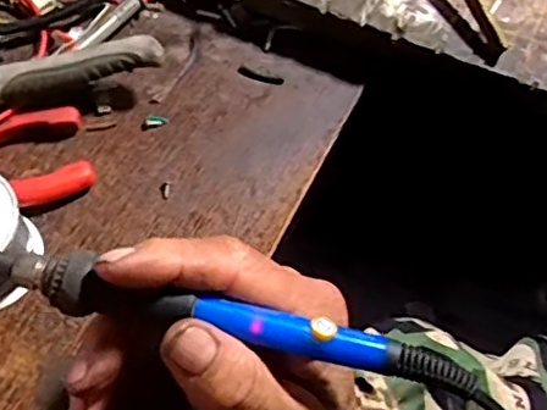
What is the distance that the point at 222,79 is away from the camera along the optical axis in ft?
1.295

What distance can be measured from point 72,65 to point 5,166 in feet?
0.206

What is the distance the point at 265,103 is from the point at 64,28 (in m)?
0.123

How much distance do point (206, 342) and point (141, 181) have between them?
14.7cm

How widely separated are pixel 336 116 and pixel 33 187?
0.529 feet

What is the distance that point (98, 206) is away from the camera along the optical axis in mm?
359

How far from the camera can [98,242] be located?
0.349 m

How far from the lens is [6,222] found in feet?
0.986

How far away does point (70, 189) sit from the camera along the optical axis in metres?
0.352

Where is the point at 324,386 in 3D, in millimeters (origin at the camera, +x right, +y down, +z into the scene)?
(18, 66, 269)

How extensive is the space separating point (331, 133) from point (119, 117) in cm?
11.4

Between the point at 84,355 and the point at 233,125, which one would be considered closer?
the point at 84,355

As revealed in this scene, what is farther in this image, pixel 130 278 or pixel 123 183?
pixel 123 183

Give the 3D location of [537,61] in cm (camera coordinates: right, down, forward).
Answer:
(13.5, -7.4, 36.9)

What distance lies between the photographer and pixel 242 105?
15.31 inches

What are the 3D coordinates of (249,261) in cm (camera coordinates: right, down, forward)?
(-0.8, 2.0, 25.3)

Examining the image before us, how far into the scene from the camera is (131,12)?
0.395 meters

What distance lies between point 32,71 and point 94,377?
0.554 ft

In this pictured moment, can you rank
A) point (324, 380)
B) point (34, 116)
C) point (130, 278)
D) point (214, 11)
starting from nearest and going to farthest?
1. point (130, 278)
2. point (324, 380)
3. point (34, 116)
4. point (214, 11)

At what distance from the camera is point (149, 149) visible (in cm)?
37.3

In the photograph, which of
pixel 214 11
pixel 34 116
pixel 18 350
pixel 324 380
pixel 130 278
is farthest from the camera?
pixel 214 11

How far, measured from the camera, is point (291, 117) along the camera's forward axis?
388 millimetres
